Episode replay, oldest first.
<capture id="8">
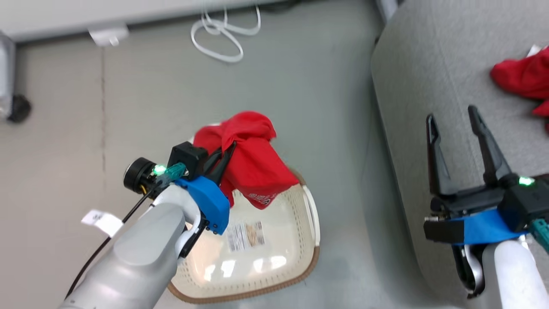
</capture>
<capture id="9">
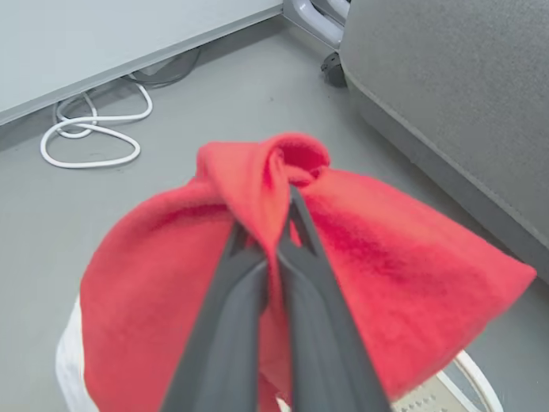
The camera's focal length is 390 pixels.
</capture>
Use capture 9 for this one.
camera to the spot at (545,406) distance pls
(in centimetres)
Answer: Maybe 42.6cm.
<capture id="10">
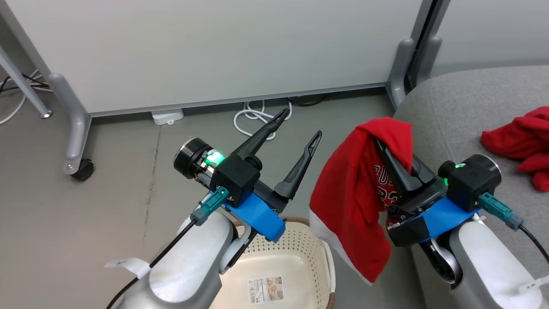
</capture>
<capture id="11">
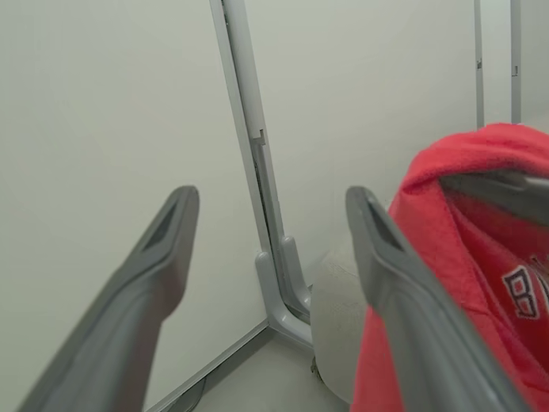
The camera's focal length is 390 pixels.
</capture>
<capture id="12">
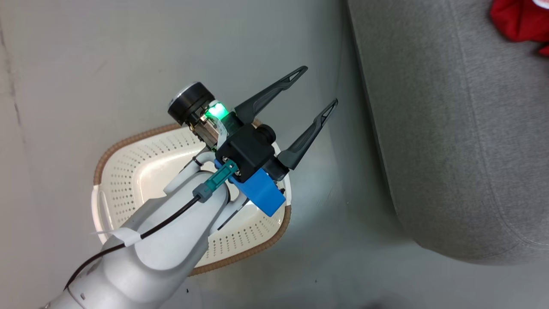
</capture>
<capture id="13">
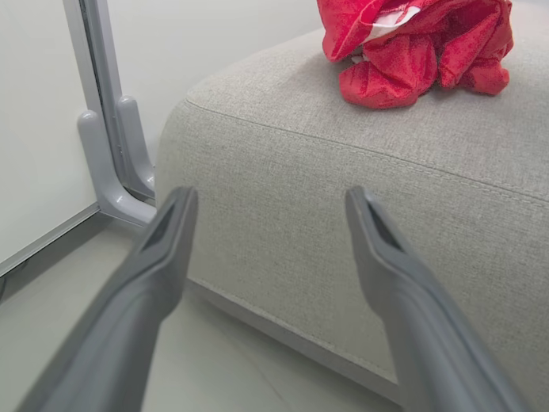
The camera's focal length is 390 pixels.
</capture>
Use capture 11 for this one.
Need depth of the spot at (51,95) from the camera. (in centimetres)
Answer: Its depth is about 53.6cm.
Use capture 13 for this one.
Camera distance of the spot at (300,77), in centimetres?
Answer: Somewhere near 39.7cm.
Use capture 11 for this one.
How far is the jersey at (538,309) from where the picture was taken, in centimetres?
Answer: About 13.7cm.
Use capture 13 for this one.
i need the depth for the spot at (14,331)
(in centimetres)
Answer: About 56.1cm.
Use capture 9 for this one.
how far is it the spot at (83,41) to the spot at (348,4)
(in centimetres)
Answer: Roughly 48.8cm in a straight line.
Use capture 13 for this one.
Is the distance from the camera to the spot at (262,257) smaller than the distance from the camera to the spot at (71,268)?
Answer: yes
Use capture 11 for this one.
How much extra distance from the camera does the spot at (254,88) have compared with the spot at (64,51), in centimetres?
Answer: Looks like 23.1cm.
